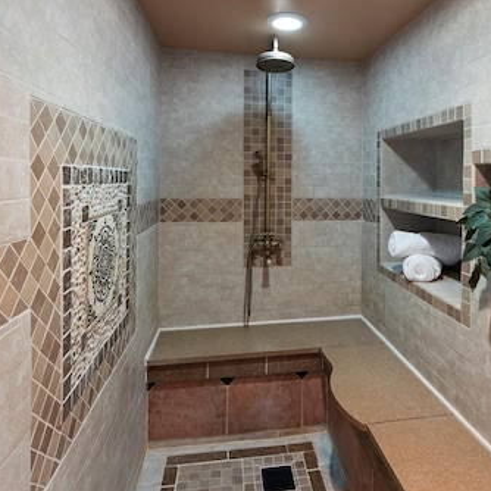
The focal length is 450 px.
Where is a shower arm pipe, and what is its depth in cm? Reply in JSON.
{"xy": [268, 155], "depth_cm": 285.5}
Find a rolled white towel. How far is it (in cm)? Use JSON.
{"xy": [427, 246], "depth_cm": 237.9}
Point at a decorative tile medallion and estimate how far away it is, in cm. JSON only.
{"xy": [59, 260], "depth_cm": 138.7}
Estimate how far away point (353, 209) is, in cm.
300.0
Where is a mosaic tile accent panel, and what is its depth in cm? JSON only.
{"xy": [94, 268], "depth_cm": 163.2}
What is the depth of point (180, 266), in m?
2.81
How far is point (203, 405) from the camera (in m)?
2.50
